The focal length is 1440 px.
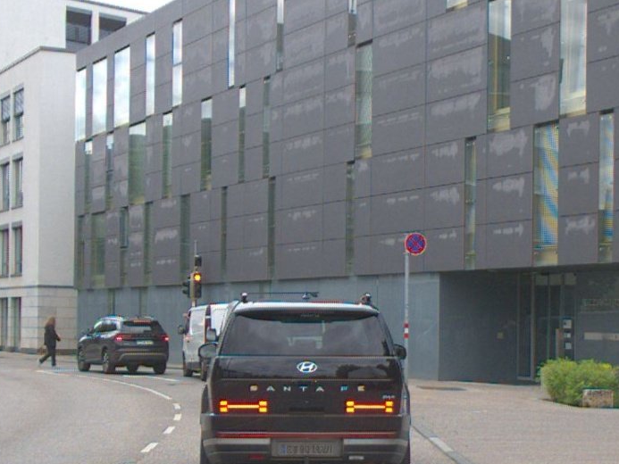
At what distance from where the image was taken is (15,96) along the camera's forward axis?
77526 millimetres

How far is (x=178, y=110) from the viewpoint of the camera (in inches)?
2207

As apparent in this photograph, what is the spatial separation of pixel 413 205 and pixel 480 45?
4962 mm

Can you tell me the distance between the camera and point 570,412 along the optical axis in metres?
23.7

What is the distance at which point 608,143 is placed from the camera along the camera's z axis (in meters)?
31.9

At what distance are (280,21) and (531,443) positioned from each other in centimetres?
3126

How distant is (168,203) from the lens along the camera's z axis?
56.1 m

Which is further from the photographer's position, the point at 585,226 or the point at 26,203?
the point at 26,203

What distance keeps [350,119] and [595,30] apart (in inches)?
453

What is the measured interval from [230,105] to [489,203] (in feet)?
54.9

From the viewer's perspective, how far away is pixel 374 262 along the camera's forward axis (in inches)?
1616

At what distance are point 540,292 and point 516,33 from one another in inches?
297

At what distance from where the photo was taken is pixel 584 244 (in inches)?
1269

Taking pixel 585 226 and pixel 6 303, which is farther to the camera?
pixel 6 303

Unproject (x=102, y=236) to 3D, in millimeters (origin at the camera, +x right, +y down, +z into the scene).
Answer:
(-9204, 190, 64213)

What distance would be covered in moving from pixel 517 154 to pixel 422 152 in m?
4.43

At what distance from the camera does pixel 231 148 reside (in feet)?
166

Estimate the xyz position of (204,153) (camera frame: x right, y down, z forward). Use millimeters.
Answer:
(-3828, -2750, 53205)

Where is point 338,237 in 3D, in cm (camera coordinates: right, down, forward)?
(86, 17, 4315)

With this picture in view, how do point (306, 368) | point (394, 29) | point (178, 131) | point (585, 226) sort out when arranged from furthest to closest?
point (178, 131)
point (394, 29)
point (585, 226)
point (306, 368)

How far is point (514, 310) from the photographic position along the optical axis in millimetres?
38950

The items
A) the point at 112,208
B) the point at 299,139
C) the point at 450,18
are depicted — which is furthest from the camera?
the point at 112,208
